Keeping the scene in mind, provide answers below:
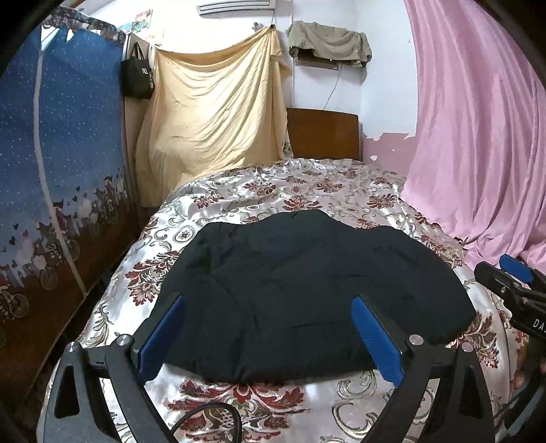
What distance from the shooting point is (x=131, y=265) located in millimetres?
400

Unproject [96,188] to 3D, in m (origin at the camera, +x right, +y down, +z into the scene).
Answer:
(-0.829, -0.232, 0.731)

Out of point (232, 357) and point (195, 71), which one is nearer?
point (232, 357)

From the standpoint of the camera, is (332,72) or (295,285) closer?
(295,285)

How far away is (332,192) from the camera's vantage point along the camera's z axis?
0.944 m

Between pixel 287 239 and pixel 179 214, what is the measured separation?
0.477 m

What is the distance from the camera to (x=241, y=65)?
1314mm

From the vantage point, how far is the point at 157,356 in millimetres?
70

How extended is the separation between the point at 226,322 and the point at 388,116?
6.010ft

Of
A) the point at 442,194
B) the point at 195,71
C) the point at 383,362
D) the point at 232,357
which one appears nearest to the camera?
the point at 383,362

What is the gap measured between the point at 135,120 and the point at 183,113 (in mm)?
363

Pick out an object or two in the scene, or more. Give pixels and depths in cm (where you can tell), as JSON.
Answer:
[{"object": "pink curtain", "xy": [478, 136]}, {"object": "yellow sheet", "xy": [215, 112], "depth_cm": 132.1}, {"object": "wooden headboard", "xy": [324, 136], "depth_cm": 172.6}, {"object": "black garment", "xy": [307, 290], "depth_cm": 25.6}, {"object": "black cable", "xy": [237, 422]}, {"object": "blue fabric wardrobe", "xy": [61, 164]}]

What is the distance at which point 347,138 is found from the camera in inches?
68.79

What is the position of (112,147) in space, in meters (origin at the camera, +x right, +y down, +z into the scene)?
(-0.866, -0.493, 0.841)

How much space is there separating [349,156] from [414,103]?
903mm

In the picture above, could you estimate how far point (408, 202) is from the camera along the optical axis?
0.795 m

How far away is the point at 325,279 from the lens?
265 millimetres

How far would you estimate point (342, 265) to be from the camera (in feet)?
0.937
